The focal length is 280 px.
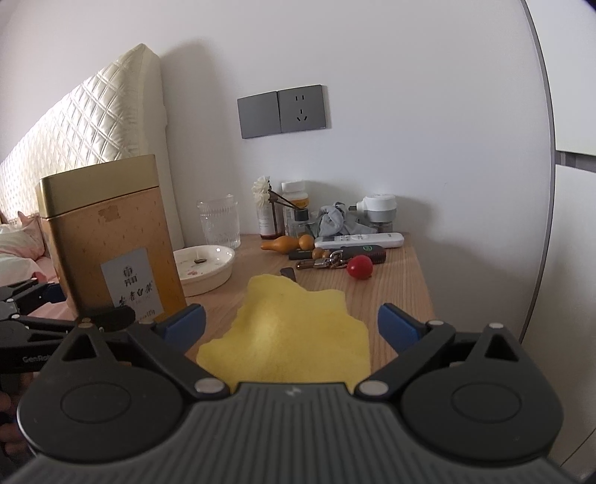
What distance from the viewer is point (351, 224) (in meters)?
0.47

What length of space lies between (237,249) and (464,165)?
18.00 inches

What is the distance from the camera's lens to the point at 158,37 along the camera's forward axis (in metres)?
0.52

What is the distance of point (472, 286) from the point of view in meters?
0.49

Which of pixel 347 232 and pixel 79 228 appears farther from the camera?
pixel 347 232

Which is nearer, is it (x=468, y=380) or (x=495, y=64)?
(x=468, y=380)

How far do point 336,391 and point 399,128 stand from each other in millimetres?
501

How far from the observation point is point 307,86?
482mm

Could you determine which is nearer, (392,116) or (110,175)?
(110,175)

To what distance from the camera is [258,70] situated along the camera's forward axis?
49.8 cm

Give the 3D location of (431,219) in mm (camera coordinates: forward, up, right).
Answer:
(484, 54, 252)

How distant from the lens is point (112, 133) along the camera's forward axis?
0.48m

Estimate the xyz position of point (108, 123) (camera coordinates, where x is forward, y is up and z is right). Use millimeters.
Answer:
(479, 285, -434)

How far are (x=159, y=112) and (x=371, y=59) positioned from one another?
479 mm

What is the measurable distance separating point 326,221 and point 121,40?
0.84 meters

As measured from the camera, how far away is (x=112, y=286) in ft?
0.63

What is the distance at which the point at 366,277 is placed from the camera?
0.34 metres

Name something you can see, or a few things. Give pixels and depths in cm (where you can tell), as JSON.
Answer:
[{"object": "ribbed glass", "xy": [219, 221]}, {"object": "quilted headboard", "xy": [85, 123], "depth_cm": 50.2}, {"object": "white dish", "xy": [205, 266]}, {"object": "white remote", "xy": [359, 240], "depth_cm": 44.0}, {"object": "wooden bedside table", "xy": [402, 294], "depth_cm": 30.6}, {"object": "yellow cloth", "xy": [290, 331]}]
